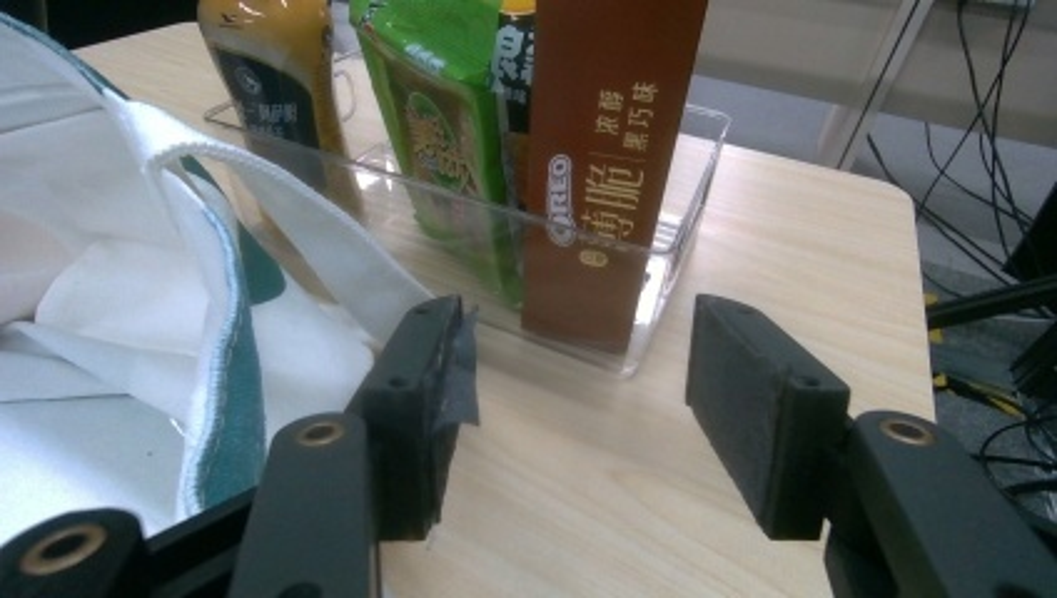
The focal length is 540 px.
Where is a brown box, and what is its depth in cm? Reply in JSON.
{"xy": [614, 43], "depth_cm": 17.4}
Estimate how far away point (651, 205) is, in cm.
20.8
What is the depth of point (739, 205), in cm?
39.0
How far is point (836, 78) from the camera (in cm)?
136.2
